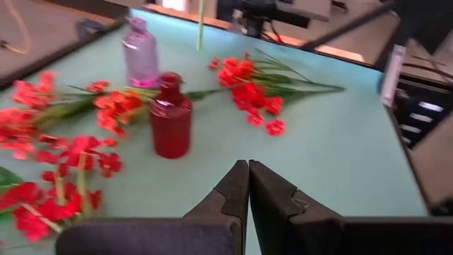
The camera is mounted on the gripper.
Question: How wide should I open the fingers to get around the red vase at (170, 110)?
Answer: 5.4 centimetres

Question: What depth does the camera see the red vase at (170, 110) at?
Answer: 29.7 centimetres

